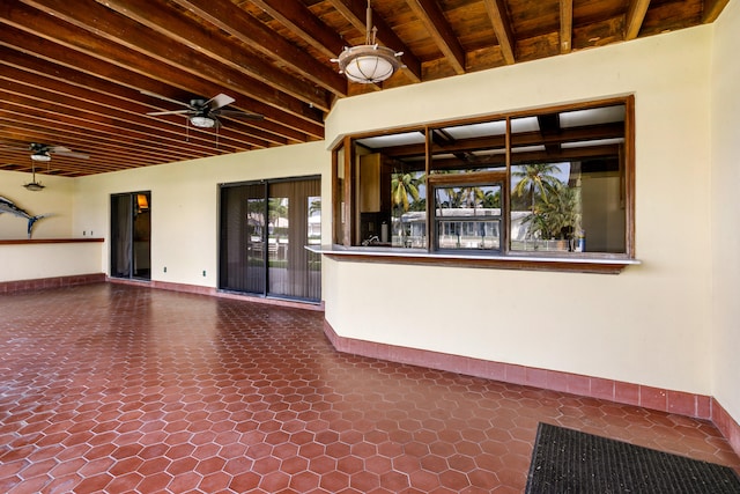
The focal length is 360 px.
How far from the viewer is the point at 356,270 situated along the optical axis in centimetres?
405

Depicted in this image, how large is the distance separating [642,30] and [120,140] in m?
7.08

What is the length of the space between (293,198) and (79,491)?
5.20m

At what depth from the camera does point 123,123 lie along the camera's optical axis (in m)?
5.24

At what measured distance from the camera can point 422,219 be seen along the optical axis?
4.18 meters

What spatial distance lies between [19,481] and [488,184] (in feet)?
12.7

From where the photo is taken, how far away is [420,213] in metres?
4.24

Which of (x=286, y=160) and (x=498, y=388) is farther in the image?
(x=286, y=160)

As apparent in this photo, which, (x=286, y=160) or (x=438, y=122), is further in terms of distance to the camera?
(x=286, y=160)

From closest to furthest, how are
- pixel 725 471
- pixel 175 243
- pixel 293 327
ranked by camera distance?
1. pixel 725 471
2. pixel 293 327
3. pixel 175 243

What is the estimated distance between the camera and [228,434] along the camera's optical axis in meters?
2.44

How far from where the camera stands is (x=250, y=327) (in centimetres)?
511

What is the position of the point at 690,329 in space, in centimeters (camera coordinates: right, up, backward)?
(243, -62, -275)

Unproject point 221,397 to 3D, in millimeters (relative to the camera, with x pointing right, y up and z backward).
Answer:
(-1222, -1236, -2988)

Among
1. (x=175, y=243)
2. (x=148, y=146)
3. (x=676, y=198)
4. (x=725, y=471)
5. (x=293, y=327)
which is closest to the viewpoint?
(x=725, y=471)

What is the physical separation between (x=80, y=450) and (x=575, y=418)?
335 centimetres

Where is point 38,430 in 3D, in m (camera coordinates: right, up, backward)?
(-2.25, -1.25, -2.47)

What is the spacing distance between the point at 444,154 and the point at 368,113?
972mm

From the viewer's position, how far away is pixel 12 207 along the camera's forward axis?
8.77 metres

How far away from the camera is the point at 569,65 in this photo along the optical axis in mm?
3092

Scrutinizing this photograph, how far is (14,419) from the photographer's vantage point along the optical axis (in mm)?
2607

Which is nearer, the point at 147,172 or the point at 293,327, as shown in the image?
the point at 293,327

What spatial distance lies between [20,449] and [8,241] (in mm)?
8151
